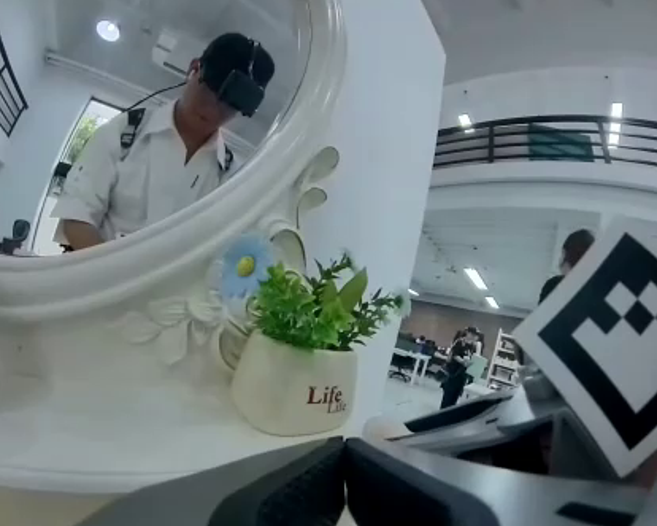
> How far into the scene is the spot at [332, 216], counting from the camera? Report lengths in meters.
0.378 m
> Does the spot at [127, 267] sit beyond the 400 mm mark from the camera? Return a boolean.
false
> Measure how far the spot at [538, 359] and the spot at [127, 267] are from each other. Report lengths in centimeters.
26.6 cm
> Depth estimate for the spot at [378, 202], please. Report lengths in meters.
0.479 m
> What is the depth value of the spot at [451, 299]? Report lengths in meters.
5.124 m
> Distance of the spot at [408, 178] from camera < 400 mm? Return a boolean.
false
